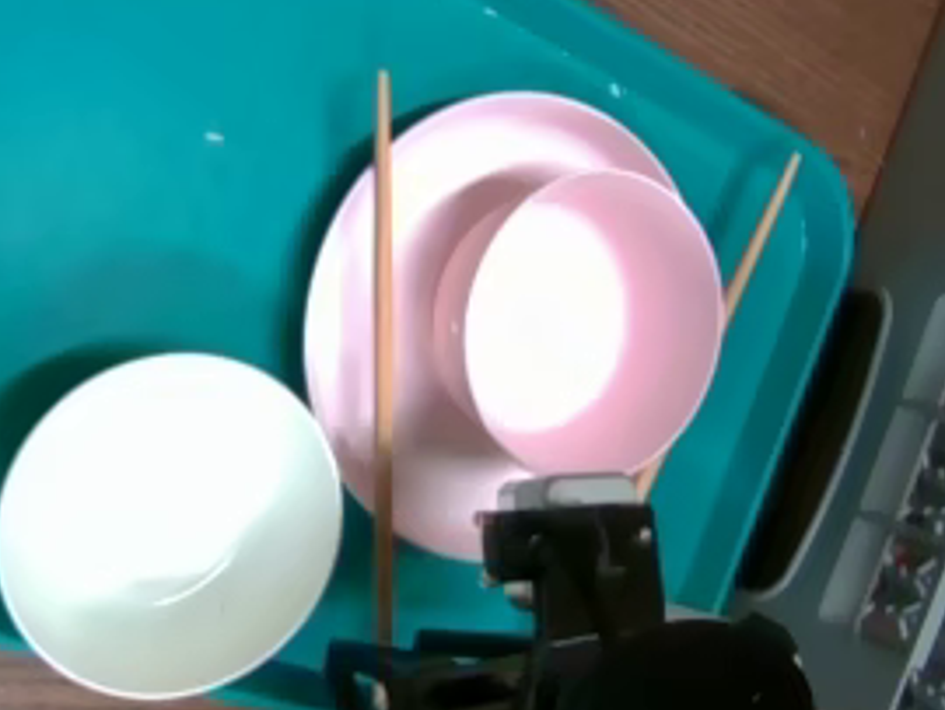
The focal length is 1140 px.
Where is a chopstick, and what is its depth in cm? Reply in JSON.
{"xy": [386, 344], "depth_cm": 42.2}
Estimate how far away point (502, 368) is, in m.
0.467
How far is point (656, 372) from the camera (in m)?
0.472
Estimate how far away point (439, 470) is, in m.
0.463
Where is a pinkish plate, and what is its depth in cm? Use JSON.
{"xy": [502, 145], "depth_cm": 44.4}
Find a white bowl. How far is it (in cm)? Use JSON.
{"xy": [169, 519], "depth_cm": 40.7}
